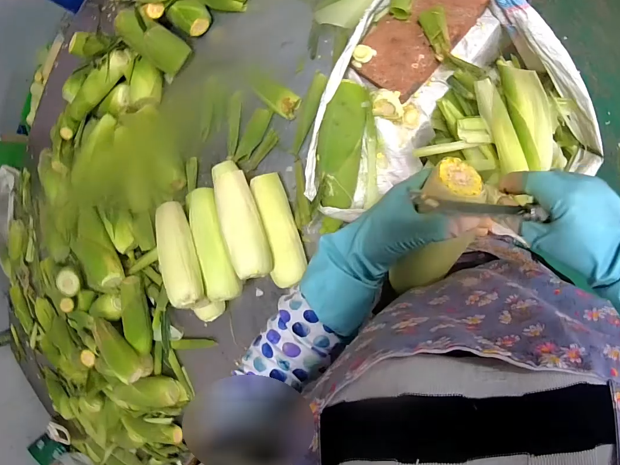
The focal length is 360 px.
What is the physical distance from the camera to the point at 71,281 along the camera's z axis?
789 millimetres

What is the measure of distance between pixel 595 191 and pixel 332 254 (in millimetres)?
260

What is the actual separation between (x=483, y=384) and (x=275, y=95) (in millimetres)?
564

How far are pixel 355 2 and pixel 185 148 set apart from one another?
1.436 feet

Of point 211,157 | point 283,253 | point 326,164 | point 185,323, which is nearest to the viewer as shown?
point 326,164

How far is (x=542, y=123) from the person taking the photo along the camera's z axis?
0.465 metres

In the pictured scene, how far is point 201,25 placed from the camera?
0.645 m

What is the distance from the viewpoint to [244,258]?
0.539 meters

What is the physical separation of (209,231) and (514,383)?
20.05 inches

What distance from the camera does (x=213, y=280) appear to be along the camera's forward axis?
1.881 feet

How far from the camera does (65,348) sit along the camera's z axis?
101.3 cm

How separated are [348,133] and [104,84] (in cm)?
58.7

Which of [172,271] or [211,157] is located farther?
[211,157]

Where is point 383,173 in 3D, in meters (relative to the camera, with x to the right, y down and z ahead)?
(0.114, -0.093, 0.550)

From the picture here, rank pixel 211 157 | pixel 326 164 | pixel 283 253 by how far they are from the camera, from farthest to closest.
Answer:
pixel 211 157 > pixel 283 253 > pixel 326 164

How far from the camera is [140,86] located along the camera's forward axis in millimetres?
699

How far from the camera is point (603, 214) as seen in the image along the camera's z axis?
8.93 inches

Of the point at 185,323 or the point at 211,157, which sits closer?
the point at 211,157

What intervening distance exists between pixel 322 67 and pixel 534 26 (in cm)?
36.4

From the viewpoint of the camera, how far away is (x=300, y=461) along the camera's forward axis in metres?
0.173

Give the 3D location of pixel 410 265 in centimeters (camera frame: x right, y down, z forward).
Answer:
(11.2, 3.8, 39.1)

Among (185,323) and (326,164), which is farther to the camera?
(185,323)

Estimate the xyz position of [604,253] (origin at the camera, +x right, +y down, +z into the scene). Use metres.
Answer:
(0.242, 0.019, 0.226)
